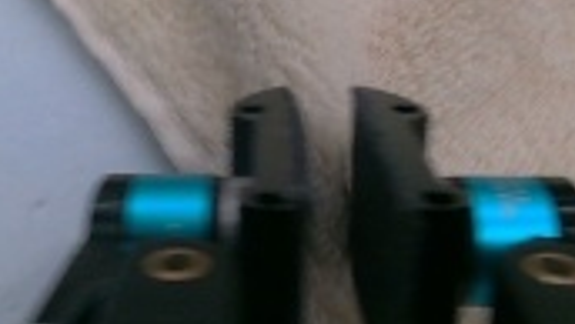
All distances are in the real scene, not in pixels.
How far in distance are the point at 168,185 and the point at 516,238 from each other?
0.039 metres

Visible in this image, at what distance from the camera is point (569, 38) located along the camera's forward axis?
0.121 meters

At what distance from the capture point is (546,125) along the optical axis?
11.0 cm

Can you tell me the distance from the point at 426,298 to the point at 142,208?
0.033 metres

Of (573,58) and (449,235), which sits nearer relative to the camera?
(449,235)

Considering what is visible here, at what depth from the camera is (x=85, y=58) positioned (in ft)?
0.405

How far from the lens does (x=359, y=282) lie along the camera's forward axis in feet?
0.309

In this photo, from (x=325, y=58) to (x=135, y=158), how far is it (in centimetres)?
3.2

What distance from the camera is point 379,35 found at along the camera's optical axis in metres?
0.118

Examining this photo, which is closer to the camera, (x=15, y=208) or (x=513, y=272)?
(x=513, y=272)

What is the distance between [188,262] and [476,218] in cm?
3.2

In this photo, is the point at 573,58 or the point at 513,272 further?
the point at 573,58

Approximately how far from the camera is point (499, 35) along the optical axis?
12.0cm

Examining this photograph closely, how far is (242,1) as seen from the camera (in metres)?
0.113

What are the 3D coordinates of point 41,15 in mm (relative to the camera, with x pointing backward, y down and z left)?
(-129, -27, 45)

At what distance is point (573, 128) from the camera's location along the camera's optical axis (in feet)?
0.360

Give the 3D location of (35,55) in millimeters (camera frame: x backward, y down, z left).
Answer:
(-131, -20, 47)

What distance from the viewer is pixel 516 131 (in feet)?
0.361

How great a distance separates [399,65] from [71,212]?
5.8 cm

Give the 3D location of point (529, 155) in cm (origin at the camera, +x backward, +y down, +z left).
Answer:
(-10.7, -0.1, -3.5)

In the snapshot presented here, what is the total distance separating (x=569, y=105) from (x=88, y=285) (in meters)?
0.077
